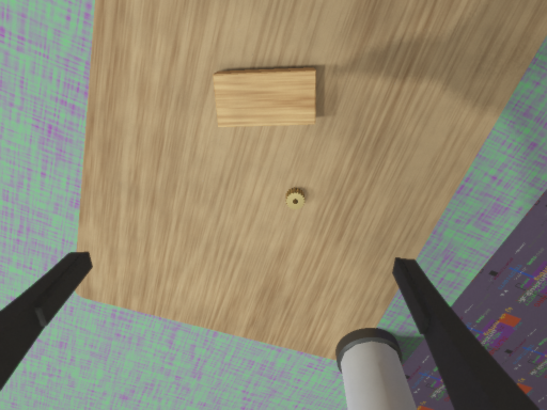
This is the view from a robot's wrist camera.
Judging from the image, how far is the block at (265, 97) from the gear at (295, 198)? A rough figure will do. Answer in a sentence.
The block at (265, 97) and the gear at (295, 198) are 114 mm apart.
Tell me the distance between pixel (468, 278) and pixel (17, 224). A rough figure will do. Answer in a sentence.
From pixel (468, 278) to pixel (17, 224) it is 565 mm.
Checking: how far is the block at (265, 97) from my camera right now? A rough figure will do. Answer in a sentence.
The block at (265, 97) appears at a camera distance of 333 mm.
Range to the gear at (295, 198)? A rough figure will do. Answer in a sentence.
The gear at (295, 198) appears at a camera distance of 392 mm.
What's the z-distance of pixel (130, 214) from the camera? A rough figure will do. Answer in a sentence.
From where the picture was taken, pixel (130, 214) is about 424 mm away.
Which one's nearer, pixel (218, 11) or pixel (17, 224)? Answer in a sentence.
Between pixel (218, 11) and pixel (17, 224), the one that comes first in depth is pixel (218, 11).
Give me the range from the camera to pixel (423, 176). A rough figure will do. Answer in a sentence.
In camera coordinates, pixel (423, 176) has a depth of 393 mm.
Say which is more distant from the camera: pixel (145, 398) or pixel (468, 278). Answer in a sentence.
In this photo, of pixel (145, 398) and pixel (468, 278), the more distant one is pixel (145, 398).
